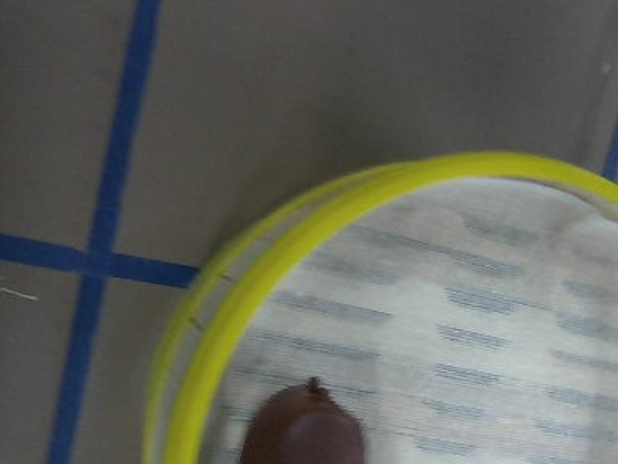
Query: depth check: the spot at [578, 176] beyond the spot at [99, 245]?
Result: no
Query: distance from the spot at [129, 118] to the spot at [7, 21]?
Result: 5.4 cm
Query: Depth to the spot at [7, 21], please.
Result: 27.4 cm
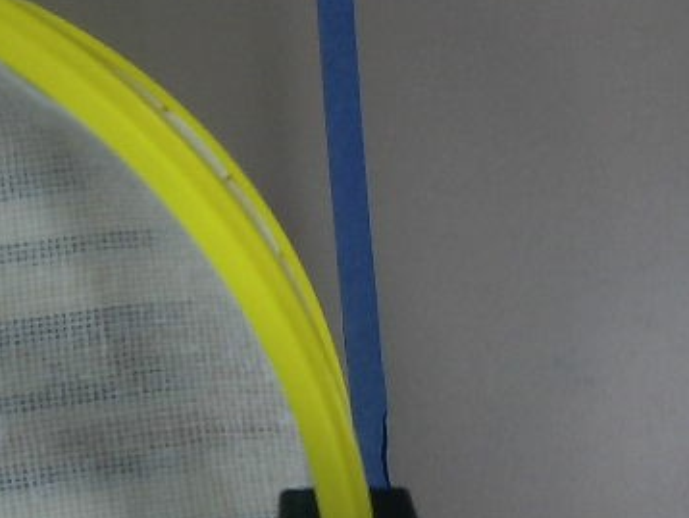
Query: depth check: the spot at [331, 416] beyond the spot at [637, 476]?
Result: no
Query: distance from the spot at [509, 337] to the spot at [637, 476]?
Result: 5.6 cm
Query: Depth to the spot at [509, 337], please.
Result: 25.3 cm
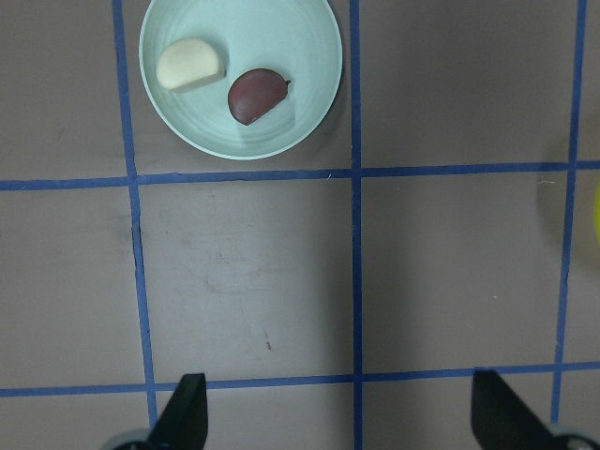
Query: depth check: the spot at [241, 90] beyond the spot at [61, 382]?
Result: no
Query: distance from the spot at [150, 397] to the spot at [38, 404]?
Result: 13.0 cm
Query: Depth to the spot at [491, 382], please.
Result: 13.4 cm
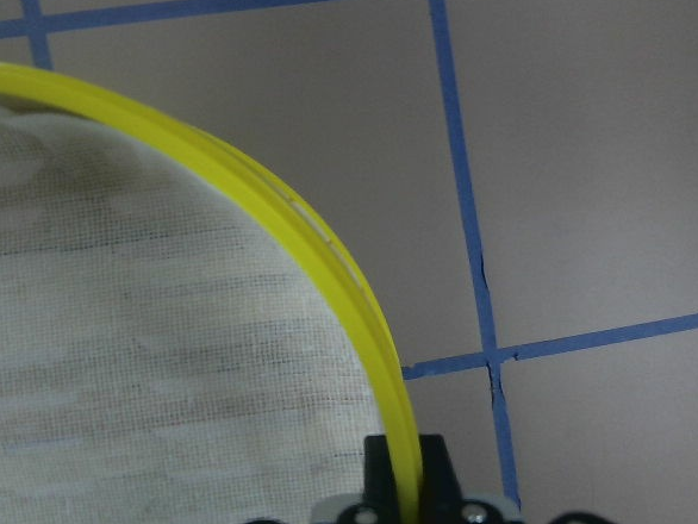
Query: depth check: the spot at [120, 353] beyond the spot at [693, 488]?
Result: no
Query: distance from the spot at [479, 74] to the spot at [184, 47]?
Result: 18.0 cm
Query: Depth to the spot at [184, 47], please.
Result: 32.9 cm
